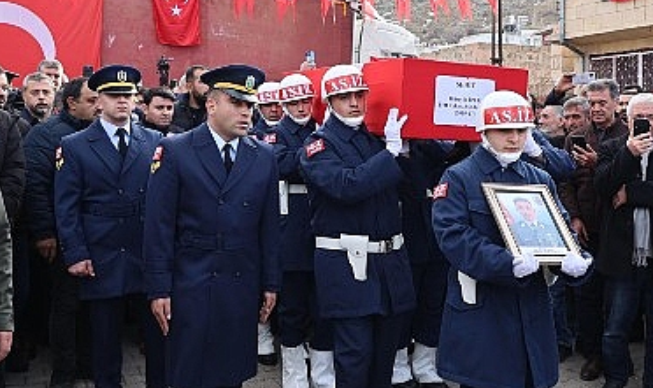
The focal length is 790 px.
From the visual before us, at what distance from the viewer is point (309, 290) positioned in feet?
20.2

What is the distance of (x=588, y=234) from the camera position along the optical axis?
6168mm

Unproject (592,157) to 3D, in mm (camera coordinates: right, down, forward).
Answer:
(2024, -277, 5847)

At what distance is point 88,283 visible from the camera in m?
5.39

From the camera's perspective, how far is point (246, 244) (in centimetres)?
428

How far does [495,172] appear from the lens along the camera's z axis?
4040mm

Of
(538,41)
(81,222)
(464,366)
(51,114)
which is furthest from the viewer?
(538,41)

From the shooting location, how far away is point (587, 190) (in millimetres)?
6154

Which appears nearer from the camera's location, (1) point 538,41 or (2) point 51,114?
(2) point 51,114

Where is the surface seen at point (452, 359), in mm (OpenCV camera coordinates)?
(612, 798, 3838)

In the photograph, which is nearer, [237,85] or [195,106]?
[237,85]

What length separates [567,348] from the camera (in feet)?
21.8

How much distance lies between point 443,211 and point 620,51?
49.0 ft

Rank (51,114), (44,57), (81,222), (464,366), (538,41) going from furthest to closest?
(538,41)
(44,57)
(51,114)
(81,222)
(464,366)

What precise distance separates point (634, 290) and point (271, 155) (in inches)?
111

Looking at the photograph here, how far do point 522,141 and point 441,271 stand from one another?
2.18 metres

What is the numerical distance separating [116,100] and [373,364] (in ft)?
8.14

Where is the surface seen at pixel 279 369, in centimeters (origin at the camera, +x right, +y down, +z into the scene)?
(-37, 142, 655)

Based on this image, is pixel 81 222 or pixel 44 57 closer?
pixel 81 222

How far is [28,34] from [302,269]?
26.8ft

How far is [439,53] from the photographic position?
97.9 feet

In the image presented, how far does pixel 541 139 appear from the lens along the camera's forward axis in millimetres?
5251

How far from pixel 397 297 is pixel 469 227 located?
3.03 feet
